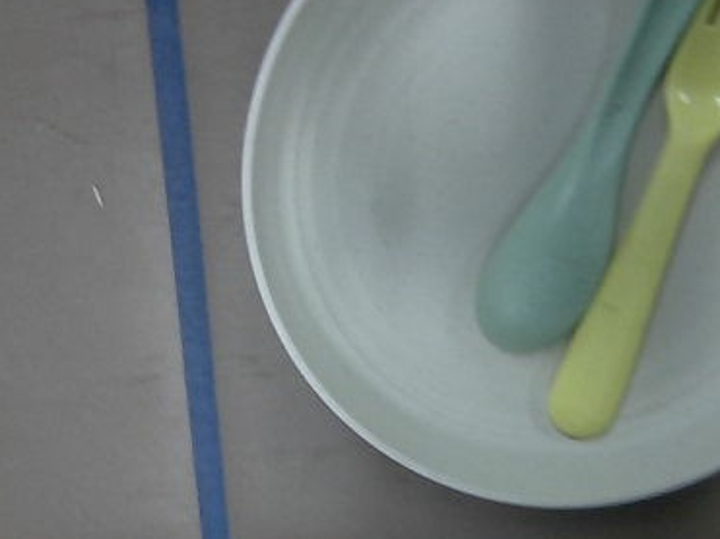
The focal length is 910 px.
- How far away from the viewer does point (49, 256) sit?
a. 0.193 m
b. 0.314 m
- b.
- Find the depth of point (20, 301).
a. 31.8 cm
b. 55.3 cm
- a.
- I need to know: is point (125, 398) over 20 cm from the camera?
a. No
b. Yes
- b.
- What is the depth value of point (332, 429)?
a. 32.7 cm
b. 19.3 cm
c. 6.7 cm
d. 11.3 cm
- a.
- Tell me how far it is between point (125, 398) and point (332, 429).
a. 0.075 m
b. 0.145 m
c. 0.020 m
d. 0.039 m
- a.
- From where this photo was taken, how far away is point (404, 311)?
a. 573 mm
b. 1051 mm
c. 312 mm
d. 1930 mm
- c.
